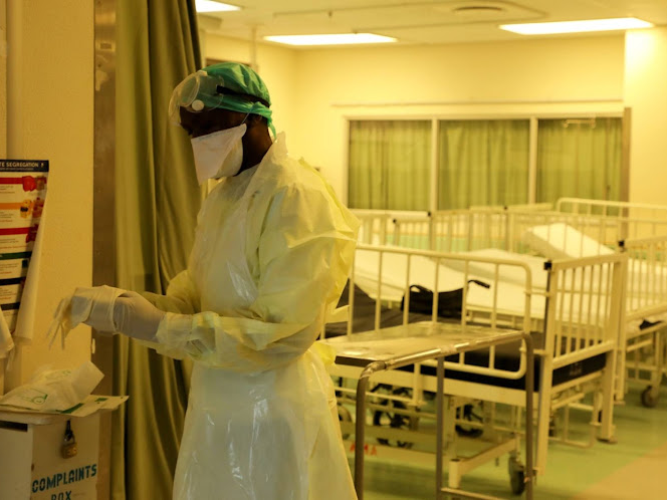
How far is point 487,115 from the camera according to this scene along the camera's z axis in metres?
9.17

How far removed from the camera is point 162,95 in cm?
317

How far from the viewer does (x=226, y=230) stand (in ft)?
7.06

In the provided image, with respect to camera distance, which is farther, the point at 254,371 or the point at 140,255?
the point at 140,255

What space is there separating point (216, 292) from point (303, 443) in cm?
39

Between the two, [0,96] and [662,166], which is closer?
[0,96]

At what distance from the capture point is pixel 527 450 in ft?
12.5

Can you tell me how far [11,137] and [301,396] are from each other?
3.25 feet

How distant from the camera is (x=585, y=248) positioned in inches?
271

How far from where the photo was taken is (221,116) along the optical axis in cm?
212

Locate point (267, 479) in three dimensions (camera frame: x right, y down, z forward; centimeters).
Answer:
(-15, 51, 213)

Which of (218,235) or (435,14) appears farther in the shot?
(435,14)

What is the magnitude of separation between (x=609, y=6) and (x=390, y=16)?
1669 millimetres

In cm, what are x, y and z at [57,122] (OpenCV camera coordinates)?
(-74, -34, 259)

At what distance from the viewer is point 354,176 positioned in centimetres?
1006

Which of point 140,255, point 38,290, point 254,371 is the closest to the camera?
point 254,371

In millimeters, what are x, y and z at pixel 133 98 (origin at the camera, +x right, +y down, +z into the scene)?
(-640, -483, 3078)

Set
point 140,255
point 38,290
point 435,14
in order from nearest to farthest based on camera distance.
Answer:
point 38,290
point 140,255
point 435,14

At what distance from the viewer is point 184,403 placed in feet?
10.8

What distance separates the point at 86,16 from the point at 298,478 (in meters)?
1.39

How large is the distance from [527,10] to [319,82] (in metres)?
3.36

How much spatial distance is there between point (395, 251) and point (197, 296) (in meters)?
2.03

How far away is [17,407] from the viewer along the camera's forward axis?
2.33 meters
